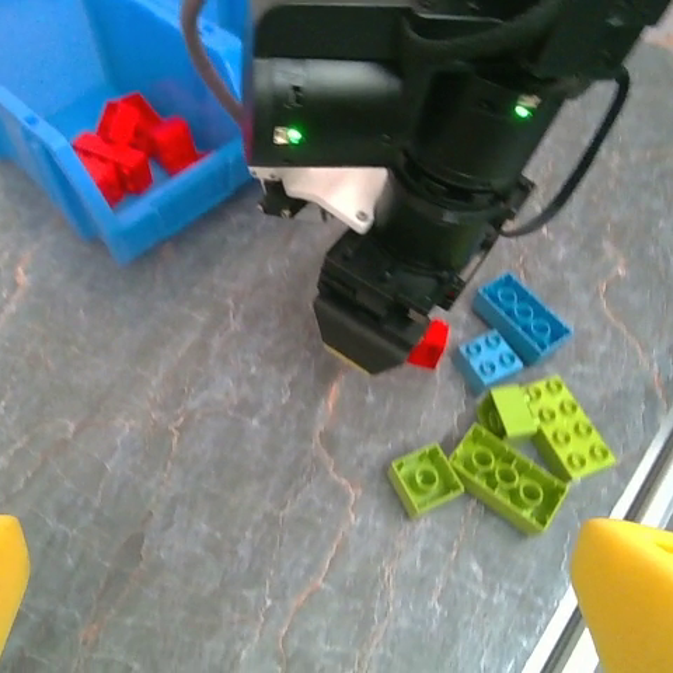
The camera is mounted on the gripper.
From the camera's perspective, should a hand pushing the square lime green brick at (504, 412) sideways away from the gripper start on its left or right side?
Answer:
left
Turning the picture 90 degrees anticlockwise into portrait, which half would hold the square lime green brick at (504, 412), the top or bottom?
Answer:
top
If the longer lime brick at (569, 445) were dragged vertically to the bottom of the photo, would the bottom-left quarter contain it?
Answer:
no
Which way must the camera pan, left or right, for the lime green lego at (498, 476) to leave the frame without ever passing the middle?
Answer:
left
